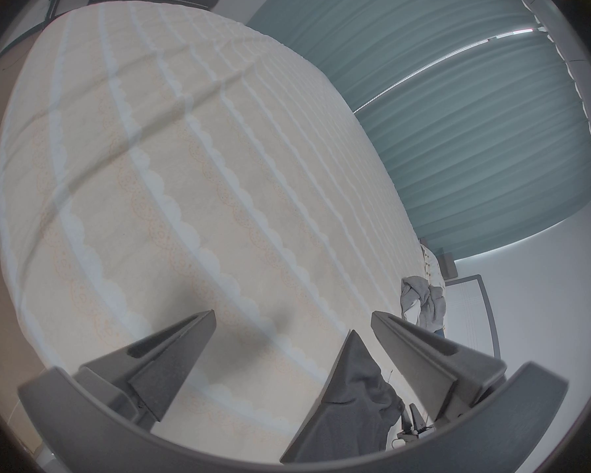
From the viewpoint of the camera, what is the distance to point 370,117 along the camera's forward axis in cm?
117.1

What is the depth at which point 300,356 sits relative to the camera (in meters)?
0.174

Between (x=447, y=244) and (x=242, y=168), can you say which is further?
(x=447, y=244)

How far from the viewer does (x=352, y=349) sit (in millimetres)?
223

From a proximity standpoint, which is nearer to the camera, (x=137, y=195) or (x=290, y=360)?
(x=137, y=195)

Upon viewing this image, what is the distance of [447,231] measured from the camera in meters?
1.302

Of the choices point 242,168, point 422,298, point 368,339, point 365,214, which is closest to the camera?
point 242,168

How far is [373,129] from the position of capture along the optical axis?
3.977 feet

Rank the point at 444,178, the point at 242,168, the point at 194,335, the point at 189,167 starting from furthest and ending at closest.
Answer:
the point at 444,178
the point at 242,168
the point at 189,167
the point at 194,335

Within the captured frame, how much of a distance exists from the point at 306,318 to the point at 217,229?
0.144 metres

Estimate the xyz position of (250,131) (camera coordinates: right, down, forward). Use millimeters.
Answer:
(-65, -154, 220)

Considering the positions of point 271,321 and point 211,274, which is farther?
point 271,321

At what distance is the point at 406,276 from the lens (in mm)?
594

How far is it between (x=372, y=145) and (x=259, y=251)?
1.168 metres

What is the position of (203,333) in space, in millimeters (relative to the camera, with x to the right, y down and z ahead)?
(-49, 52, 77)

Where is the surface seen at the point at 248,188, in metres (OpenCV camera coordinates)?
(-0.055, -0.057, 0.192)

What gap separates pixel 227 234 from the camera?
0.158 m

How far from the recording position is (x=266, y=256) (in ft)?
0.600

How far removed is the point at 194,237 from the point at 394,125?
1597mm

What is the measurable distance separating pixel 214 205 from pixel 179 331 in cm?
12.3

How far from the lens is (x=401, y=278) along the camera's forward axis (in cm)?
54.3

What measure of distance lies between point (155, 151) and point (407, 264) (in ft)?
2.779

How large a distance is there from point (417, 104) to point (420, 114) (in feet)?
0.251
